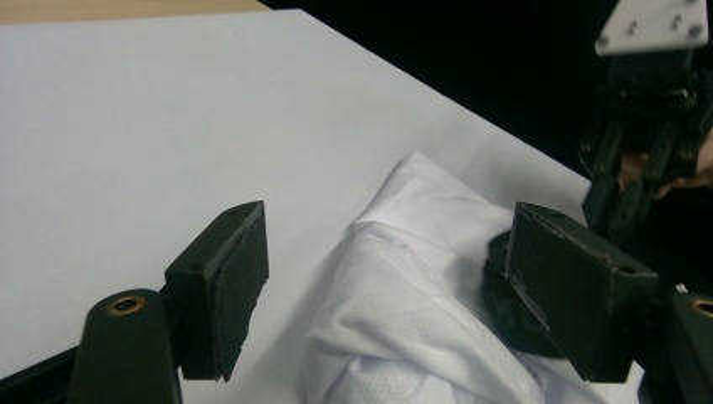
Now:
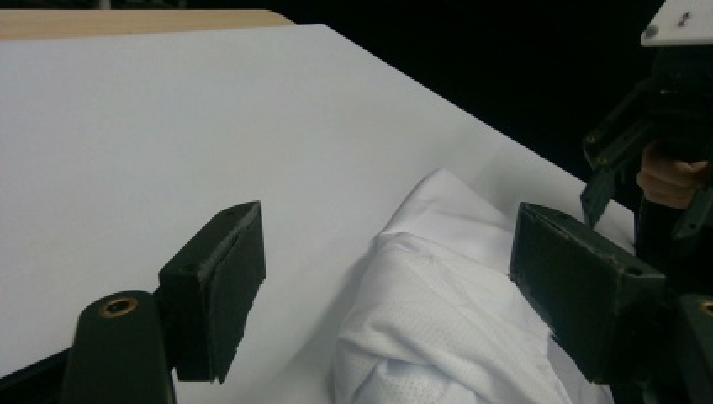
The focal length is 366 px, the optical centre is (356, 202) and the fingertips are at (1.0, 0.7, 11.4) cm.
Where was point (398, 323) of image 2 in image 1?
[368, 317]
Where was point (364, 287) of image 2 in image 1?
[337, 279]
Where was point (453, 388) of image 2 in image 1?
[429, 381]
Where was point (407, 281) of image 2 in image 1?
[380, 273]
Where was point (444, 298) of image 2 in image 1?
[418, 289]
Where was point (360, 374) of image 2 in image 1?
[331, 373]
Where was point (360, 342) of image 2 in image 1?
[329, 340]
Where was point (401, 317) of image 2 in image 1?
[372, 310]
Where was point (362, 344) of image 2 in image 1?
[331, 341]
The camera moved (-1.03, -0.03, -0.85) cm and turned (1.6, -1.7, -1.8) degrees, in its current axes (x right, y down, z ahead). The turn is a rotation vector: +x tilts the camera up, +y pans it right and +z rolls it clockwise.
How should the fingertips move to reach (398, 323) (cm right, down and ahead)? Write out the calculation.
Match in image 1: (368, 317)
Lens distortion: small
With the camera's turn undone = (368, 317) rotated by (-1.6, 1.7, 1.8) degrees = (375, 329)
Shift in x = 375 - 398 = -23 px
Pixels from centre = 375 - 356 = 19 px
Depth = (focal length * move right - pixels from centre * move ahead) / shift = (366 * (-1.03) - 19 * (-0.85)) / (-23) = (-376.98 - (-16.15)) / (-23) = -360.83 / (-23) = 15.7 cm
Right of the camera = (x - centre x) * depth / focal length = (398 - 356) * 15.7 / 366 = 1.8 cm
Down from the camera = (y - centre y) * depth / focal length = (323 - 202) * 15.7 / 366 = 5.2 cm
From the fingertips = (right, down, depth) - fingertips = (1.8, 5.2, 15.7) - (1.0, 0.7, 11.4) = (0.8, 4.5, 4.3) cm
Would the fingertips close on that exact spot? no
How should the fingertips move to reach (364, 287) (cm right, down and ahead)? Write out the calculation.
Match in image 1: (337, 279)
Lens distortion: small
With the camera's turn undone = (337, 279) rotated by (-1.6, 1.7, 1.8) degrees = (345, 289)
Shift in x = 345 - 364 = -19 px
Pixels from centre = 345 - 356 = -11 px
Depth = (focal length * move right - pixels from centre * move ahead) / shift = (366 * (-1.03) - (-11) * (-0.85)) / (-19) = (-376.98 - 9.35) / (-19) = -386.33 / (-19) = 20.3 cm
Right of the camera = (x - centre x) * depth / focal length = (364 - 356) * 20.3 / 366 = 0.4 cm
Down from the camera = (y - centre y) * depth / focal length = (287 - 202) * 20.3 / 366 = 4.7 cm
From the fingertips = (right, down, depth) - fingertips = (0.4, 4.7, 20.3) - (1.0, 0.7, 11.4) = (-0.6, 4.0, 8.9) cm
Would the fingertips close on that exact spot? no
